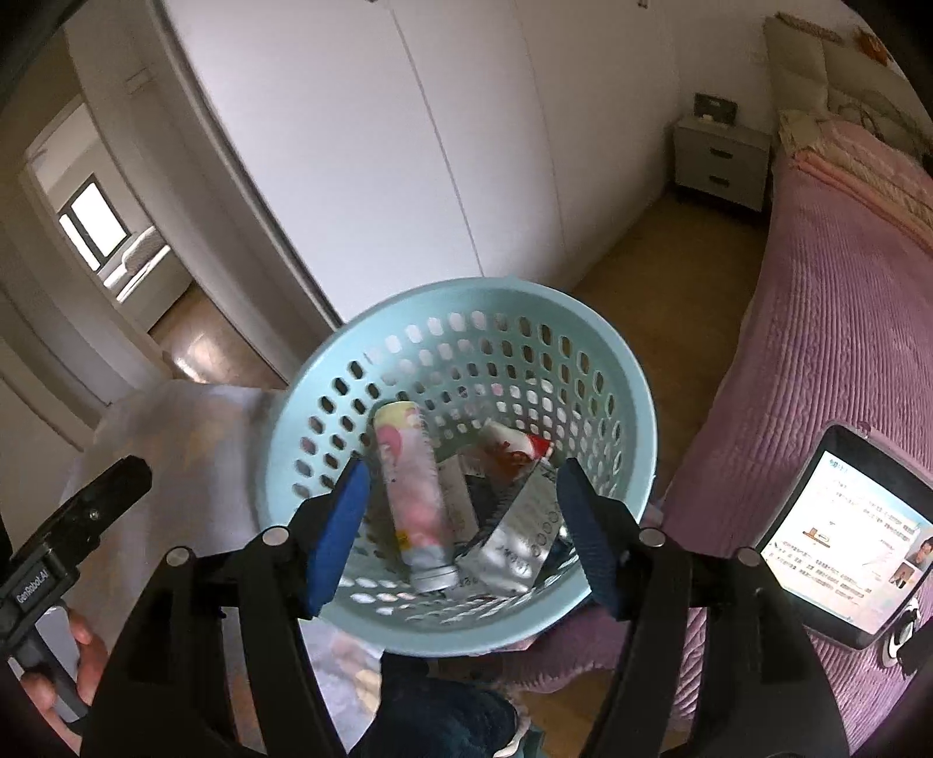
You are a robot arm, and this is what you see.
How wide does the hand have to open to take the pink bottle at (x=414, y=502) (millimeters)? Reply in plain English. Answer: The width of the pink bottle at (x=414, y=502) is 47 mm.
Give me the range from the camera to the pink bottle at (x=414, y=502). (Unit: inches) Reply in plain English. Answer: The pink bottle at (x=414, y=502) appears at a camera distance of 11.0 in.
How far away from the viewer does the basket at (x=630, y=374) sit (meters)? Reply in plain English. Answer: The camera is separated from the basket at (x=630, y=374) by 0.193 m.
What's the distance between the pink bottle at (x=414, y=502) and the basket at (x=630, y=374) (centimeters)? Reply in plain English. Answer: As the crow flies, the pink bottle at (x=414, y=502) to the basket at (x=630, y=374) is 19.2 cm.
